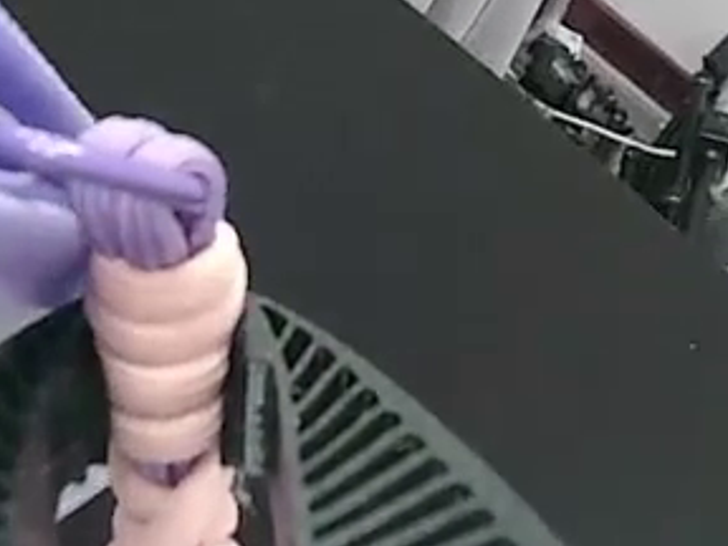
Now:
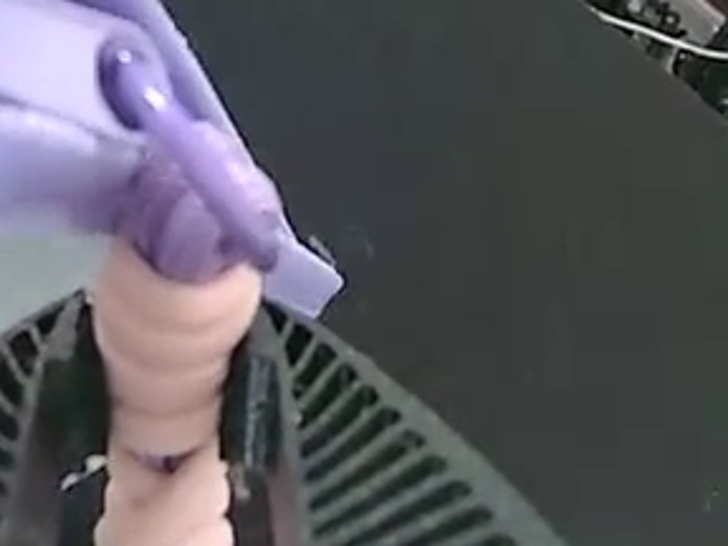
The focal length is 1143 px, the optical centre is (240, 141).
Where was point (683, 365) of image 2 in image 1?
[618, 456]
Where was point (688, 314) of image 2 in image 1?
[623, 406]
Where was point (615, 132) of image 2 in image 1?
[553, 228]
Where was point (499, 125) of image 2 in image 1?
[442, 218]
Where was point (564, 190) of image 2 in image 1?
[505, 283]
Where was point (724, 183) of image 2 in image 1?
[657, 279]
